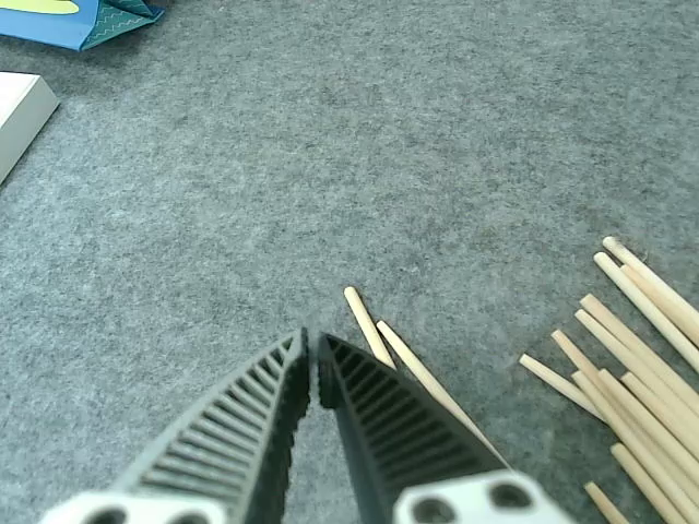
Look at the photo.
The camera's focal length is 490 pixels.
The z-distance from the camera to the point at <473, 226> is 24 cm.
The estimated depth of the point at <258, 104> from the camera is 30 cm.
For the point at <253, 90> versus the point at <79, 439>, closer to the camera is the point at <79, 439>.
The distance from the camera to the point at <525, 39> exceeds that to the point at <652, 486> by 13 cm.
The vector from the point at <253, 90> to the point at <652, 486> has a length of 29 cm.
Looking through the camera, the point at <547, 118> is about 27 cm away.
